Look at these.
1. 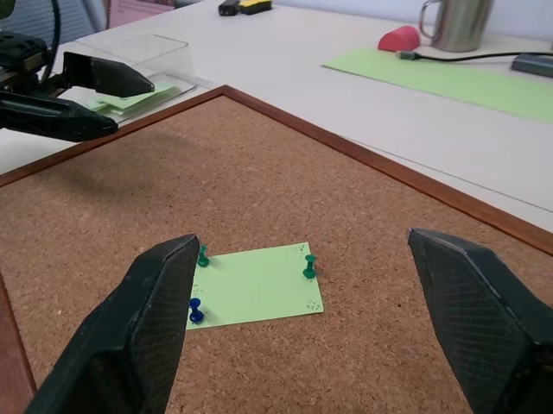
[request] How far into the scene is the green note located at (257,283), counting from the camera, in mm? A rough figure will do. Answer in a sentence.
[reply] It's 202 mm away.
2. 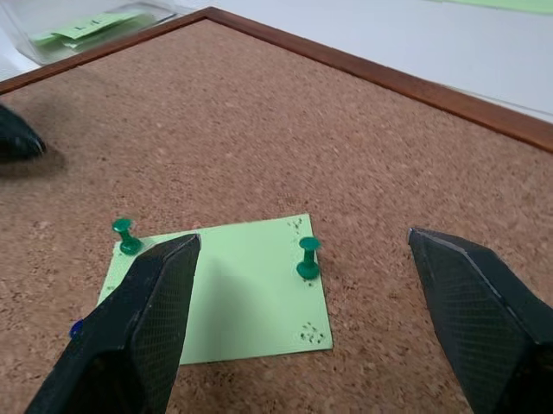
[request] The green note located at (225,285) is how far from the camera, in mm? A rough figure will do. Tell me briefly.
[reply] 114 mm, roughly.
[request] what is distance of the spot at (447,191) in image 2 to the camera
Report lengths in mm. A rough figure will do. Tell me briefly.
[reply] Maybe 133 mm.
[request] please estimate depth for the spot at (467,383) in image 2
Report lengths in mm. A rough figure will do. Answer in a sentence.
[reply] It's 73 mm away.
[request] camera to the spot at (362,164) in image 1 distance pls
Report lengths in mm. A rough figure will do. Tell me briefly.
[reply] Close to 285 mm.
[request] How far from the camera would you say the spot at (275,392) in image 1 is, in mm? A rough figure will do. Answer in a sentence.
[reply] I'd say 157 mm.
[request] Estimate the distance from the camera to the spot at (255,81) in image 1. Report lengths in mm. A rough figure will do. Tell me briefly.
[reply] Close to 459 mm.
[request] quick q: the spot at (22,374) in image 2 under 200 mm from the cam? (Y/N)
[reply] Y
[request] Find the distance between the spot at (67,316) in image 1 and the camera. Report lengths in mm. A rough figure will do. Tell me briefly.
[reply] About 193 mm from the camera.
